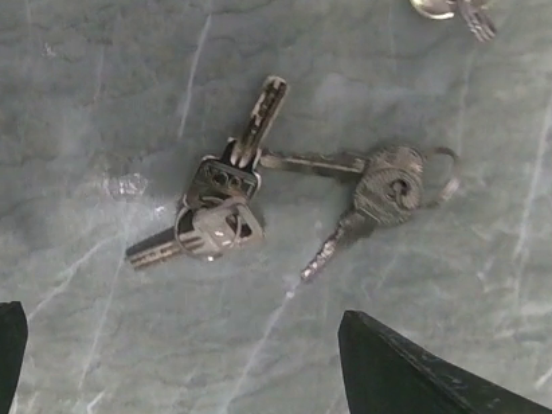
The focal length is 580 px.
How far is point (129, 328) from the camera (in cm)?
18.7
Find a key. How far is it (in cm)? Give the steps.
Pixel: (212, 230)
Opposite edges: (126, 251), (258, 221)
Apparent size = √((258 - 126)² + (251 - 221)²) = 135 px
Physical size ≈ 4.0 cm
Depth = focal length · physical size / apparent size = 580 · 4.0 / 135 = 17.2 cm
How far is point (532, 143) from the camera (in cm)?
15.4
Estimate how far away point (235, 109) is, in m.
0.15
